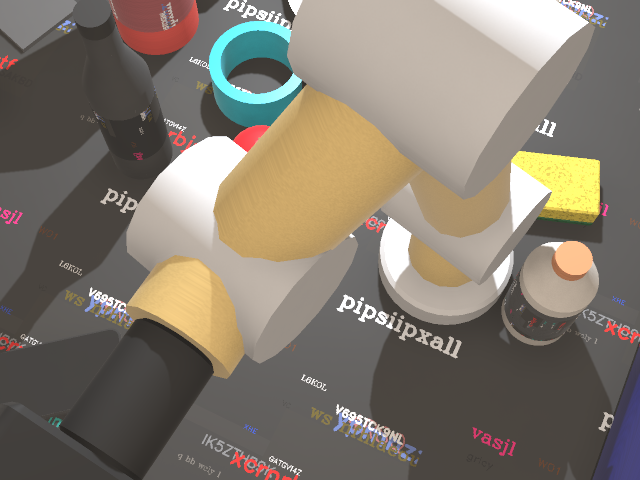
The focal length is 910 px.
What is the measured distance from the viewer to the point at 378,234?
2.919 feet

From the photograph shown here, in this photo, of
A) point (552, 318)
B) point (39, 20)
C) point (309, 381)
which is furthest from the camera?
point (39, 20)

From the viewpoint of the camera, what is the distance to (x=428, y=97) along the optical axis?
1.247 feet

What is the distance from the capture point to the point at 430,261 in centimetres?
79.3

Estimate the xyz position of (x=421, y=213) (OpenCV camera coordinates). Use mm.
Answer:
(80, -21, 718)

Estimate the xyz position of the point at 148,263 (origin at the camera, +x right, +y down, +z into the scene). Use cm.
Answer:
(-10.2, 1.4, 53.9)

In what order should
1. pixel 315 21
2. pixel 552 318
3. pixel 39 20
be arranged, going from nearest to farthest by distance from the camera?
1. pixel 315 21
2. pixel 552 318
3. pixel 39 20

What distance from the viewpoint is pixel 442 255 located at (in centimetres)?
74.2

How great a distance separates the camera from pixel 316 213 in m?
0.464

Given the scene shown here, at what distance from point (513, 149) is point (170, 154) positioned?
1.764 ft

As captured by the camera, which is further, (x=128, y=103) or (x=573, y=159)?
(x=573, y=159)

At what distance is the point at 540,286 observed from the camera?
75.4 centimetres

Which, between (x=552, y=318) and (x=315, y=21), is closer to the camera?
(x=315, y=21)

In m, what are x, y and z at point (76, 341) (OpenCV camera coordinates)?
(-0.225, 0.094, 0.837)

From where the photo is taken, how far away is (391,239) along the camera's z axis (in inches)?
33.45

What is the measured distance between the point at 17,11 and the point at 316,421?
551mm

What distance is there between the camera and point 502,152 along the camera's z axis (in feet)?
1.369

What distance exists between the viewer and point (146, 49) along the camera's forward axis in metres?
0.963

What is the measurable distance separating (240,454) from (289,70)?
1.328 feet

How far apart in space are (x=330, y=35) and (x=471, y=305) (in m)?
0.474

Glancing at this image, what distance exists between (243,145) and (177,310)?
38.7 cm

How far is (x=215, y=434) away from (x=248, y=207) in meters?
0.385

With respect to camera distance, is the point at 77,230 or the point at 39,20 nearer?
the point at 77,230
